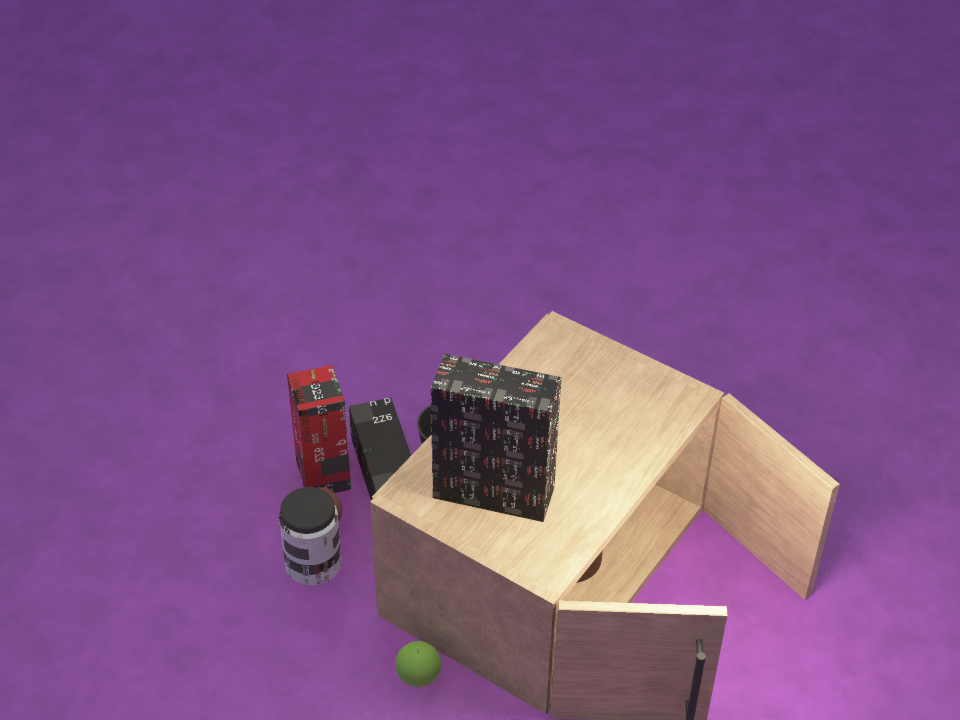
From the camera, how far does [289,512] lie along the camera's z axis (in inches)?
90.38

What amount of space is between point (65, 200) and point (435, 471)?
116.4 centimetres

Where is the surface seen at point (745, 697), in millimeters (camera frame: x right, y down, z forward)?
(361, 458, 2248)

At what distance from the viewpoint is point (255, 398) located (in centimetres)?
262.7

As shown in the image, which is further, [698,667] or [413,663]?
[413,663]

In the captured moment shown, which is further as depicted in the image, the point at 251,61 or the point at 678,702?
the point at 251,61

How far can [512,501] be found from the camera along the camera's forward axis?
2.12 metres

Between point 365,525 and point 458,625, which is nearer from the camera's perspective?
point 458,625

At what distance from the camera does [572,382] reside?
231.2 centimetres

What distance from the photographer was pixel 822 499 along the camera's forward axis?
2211 mm

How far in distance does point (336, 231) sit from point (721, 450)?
0.89 m

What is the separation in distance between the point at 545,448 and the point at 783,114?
1.35 m

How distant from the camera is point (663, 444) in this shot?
7.325 feet

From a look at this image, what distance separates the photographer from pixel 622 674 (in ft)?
7.02

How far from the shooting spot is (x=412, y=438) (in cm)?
257.1

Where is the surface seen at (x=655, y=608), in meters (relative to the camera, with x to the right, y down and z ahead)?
(0.217, 0.307, 2.044)

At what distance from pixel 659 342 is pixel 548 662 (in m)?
0.75

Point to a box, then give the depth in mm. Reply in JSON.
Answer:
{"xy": [494, 436], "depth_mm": 2044}
